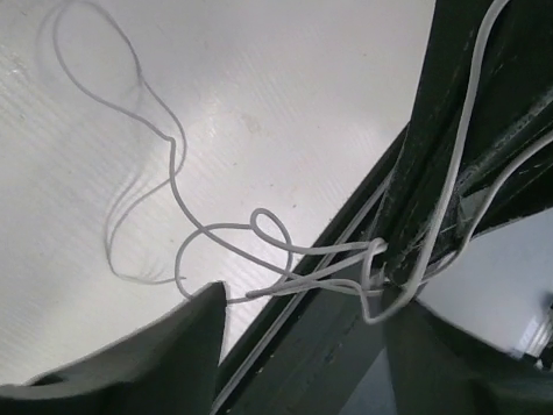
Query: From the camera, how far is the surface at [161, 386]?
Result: 8.4cm
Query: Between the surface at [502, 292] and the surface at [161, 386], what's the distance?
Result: 64.6cm
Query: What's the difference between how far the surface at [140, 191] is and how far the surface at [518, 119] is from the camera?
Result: 18.4cm
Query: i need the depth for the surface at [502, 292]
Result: 62.4cm
